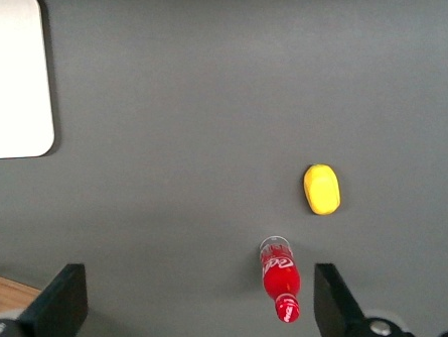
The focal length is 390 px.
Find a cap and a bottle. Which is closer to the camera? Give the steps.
Cap: at (288, 309), depth ≈ 46.7 cm
Bottle: at (281, 277), depth ≈ 51.9 cm
Depths: 46.7 < 51.9
Closer: cap
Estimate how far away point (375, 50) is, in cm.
60.4
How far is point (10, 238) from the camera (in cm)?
66.3
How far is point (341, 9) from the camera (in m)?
0.598
